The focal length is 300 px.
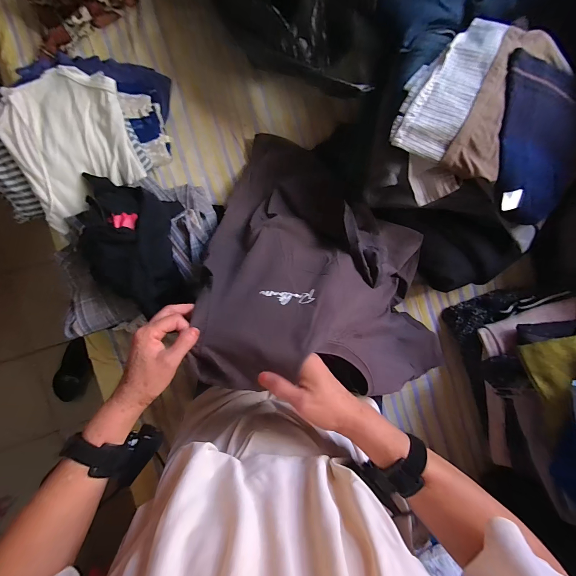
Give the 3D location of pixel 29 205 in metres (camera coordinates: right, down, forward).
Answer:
(-0.521, -0.166, 0.605)

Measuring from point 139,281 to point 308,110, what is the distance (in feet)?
1.708

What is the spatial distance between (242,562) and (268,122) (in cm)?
73.7

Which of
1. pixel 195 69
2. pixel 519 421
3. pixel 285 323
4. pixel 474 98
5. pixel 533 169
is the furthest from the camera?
pixel 195 69

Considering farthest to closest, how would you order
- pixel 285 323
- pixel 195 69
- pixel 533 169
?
pixel 195 69 → pixel 533 169 → pixel 285 323

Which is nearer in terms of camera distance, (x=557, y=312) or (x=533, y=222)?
(x=533, y=222)

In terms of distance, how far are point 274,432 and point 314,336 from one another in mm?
141

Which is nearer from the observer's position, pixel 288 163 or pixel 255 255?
pixel 255 255

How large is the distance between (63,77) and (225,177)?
0.330 m

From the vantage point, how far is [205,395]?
52.0 cm

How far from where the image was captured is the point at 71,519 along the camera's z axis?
0.314 meters

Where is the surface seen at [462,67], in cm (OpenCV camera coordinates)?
(27.7, -35.1, 47.8)

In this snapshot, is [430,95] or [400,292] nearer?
[430,95]

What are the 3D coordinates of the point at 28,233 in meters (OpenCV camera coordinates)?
(-1.073, -0.224, 1.243)

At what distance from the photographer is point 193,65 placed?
0.662 m

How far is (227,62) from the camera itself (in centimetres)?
66.7

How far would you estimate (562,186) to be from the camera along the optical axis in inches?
22.37

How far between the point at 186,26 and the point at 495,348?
3.120 feet

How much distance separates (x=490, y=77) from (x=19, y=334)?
176.5 cm

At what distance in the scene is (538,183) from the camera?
530 millimetres

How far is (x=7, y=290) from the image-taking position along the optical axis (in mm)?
1240

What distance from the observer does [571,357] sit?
52.7cm

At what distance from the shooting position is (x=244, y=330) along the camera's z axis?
0.411m
